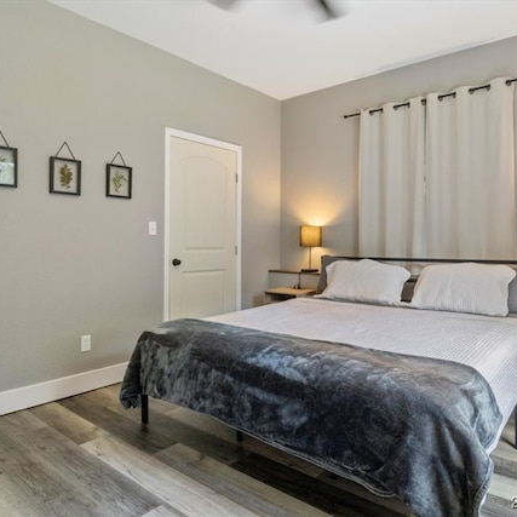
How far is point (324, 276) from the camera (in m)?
3.875
